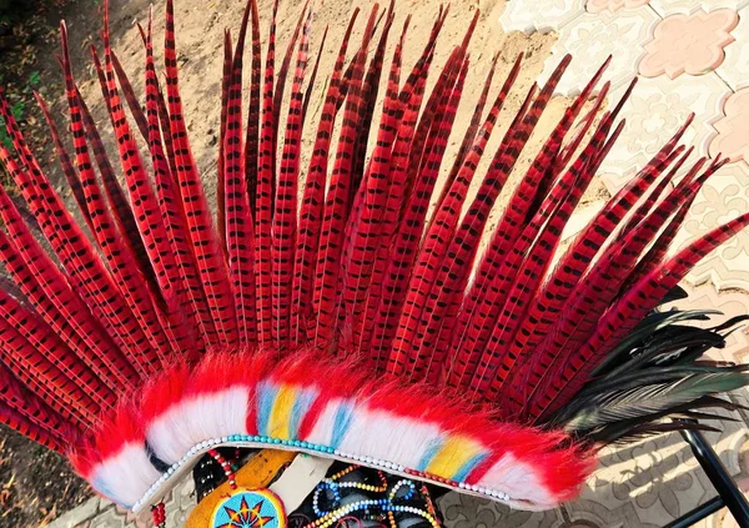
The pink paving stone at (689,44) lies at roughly 2103 mm from the camera.
